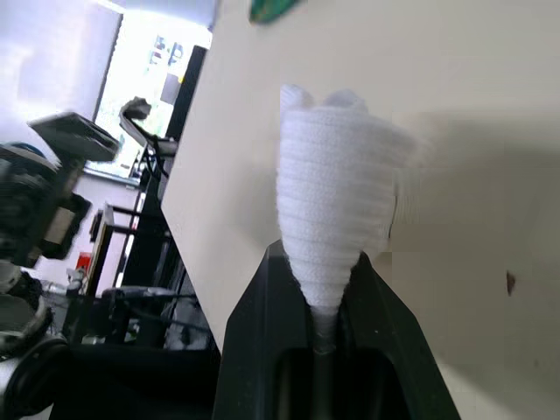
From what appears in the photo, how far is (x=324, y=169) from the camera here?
0.203ft

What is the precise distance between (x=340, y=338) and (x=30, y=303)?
39.7 centimetres

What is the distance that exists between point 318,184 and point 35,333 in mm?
412

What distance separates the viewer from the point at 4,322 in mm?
327

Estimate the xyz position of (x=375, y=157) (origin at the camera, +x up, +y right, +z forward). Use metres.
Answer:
(0.009, 0.018, 0.063)

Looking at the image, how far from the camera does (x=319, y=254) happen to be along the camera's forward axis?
0.209ft

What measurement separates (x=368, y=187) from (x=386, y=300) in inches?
0.82

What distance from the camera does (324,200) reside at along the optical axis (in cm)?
6.3

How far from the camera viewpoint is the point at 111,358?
824mm

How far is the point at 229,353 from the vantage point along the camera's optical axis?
0.06m

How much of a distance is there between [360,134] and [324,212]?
15mm

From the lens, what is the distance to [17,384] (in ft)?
1.07

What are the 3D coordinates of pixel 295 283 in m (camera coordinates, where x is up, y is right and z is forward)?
(-0.014, 0.003, 0.065)

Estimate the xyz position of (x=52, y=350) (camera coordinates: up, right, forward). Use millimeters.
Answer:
(-150, -241, 357)

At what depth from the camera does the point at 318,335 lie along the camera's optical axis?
0.06m

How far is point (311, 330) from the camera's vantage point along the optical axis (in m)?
0.06
